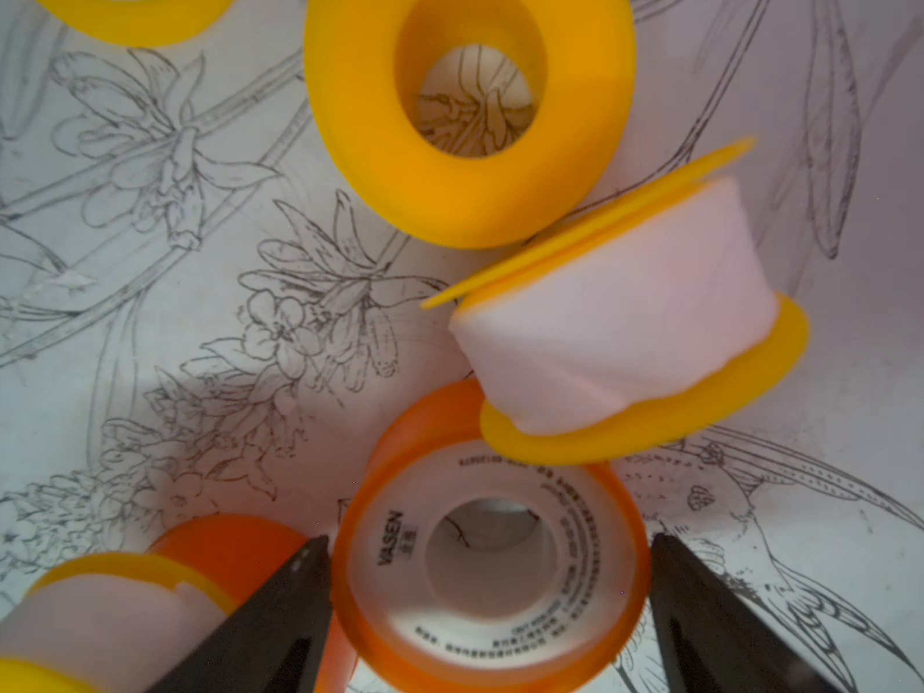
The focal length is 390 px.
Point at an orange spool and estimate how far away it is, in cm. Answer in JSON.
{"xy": [577, 569], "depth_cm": 8.7}
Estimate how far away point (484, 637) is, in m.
0.086
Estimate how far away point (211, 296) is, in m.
0.100
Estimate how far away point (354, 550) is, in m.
0.085
